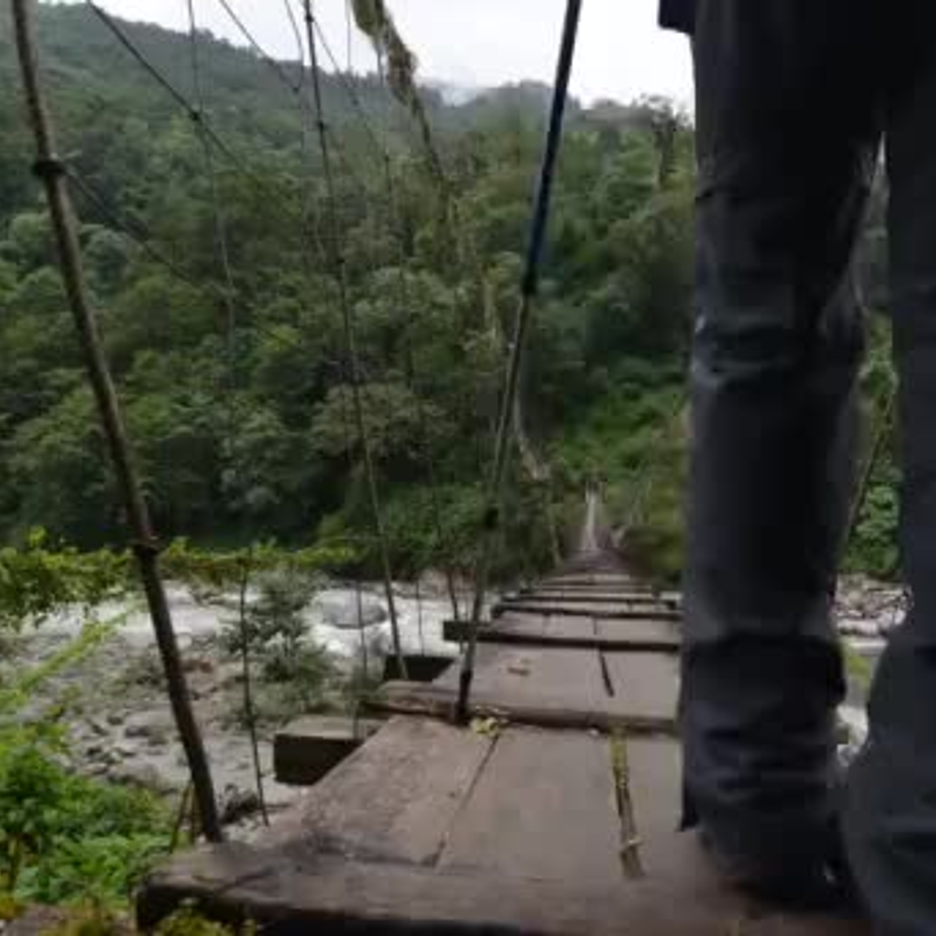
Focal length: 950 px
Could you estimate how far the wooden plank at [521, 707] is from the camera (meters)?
1.869
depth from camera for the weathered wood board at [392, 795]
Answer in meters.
1.478
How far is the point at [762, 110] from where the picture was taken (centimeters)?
127.8
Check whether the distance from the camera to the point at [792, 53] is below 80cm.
no
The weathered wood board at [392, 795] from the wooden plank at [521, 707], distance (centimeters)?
42.6
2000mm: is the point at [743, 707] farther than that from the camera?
no
